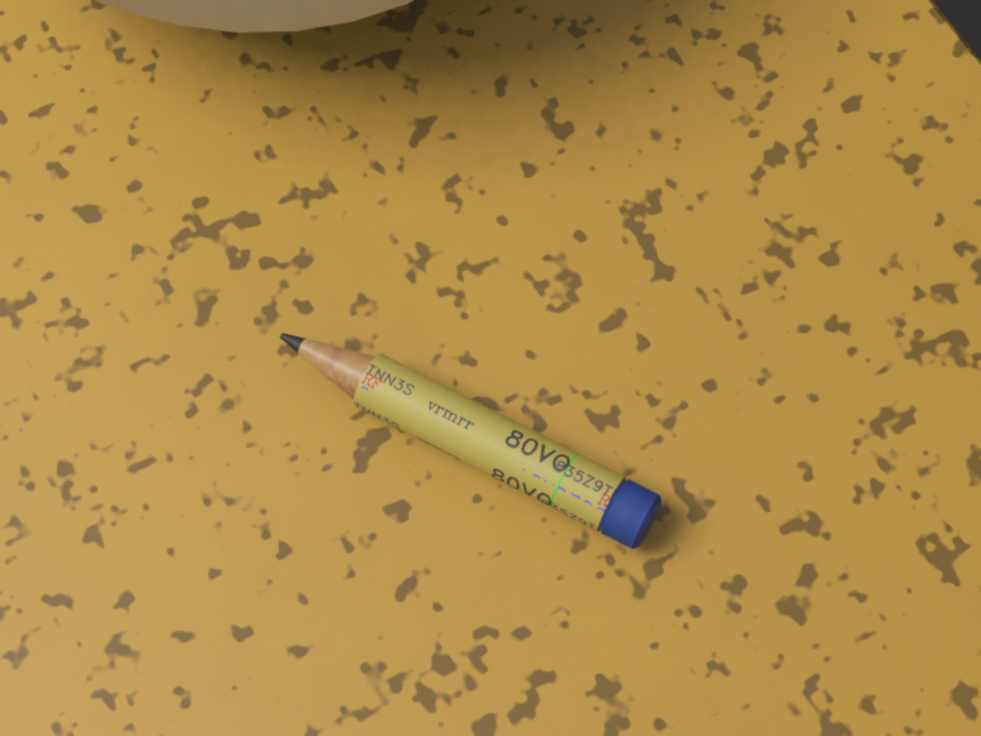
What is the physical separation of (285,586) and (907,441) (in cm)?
15.1

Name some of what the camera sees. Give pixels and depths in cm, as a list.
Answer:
- marker [488, 441]: 46.4 cm

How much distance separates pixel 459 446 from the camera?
466mm

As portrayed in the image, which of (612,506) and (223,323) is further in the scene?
(223,323)

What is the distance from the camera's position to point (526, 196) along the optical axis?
507 mm

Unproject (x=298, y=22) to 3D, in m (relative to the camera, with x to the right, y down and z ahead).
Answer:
(-0.045, -0.081, 0.473)

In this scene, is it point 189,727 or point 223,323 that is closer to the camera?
point 189,727

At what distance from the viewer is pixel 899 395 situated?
484mm

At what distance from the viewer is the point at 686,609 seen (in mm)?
461

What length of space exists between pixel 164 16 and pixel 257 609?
140mm

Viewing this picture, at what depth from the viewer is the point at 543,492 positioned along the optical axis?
46.2cm

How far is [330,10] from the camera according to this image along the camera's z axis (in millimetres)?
467

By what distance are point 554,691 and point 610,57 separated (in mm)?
171

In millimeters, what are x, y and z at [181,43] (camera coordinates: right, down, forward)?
(-81, -85, 527)

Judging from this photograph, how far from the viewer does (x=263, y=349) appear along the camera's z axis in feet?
1.60

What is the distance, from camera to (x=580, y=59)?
0.53 m

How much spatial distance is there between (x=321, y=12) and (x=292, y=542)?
12.4cm

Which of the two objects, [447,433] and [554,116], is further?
[554,116]
